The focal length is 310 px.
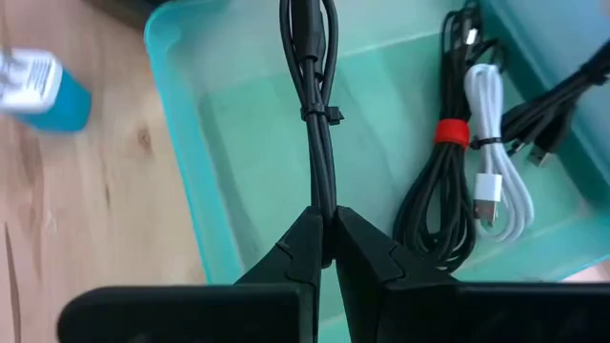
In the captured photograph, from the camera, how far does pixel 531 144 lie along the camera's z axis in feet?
0.708

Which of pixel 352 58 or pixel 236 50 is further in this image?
pixel 352 58

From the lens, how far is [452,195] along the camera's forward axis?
0.194m

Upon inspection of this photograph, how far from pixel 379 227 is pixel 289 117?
0.312 feet

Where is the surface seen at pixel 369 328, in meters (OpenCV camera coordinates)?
(0.015, 0.036, 0.070)

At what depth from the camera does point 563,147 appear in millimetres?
214

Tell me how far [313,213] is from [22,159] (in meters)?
0.199

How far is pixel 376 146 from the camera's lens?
0.217m

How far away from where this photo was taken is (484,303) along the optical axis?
3.5cm

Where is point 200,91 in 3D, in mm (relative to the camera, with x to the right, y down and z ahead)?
(-70, -52, 210)

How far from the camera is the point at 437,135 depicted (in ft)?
0.681

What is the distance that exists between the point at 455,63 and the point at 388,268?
0.650 ft

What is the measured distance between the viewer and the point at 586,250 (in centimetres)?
20.5

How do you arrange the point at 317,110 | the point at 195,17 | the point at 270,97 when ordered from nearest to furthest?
the point at 317,110 < the point at 195,17 < the point at 270,97

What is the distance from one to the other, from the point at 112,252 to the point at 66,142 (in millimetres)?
78

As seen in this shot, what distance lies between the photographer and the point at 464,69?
21.3 cm

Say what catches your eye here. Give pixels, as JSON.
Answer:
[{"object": "red tie", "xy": [450, 128]}, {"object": "looped cable", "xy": [315, 86]}, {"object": "white cable", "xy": [491, 181]}]

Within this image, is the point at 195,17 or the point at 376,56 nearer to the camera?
the point at 195,17
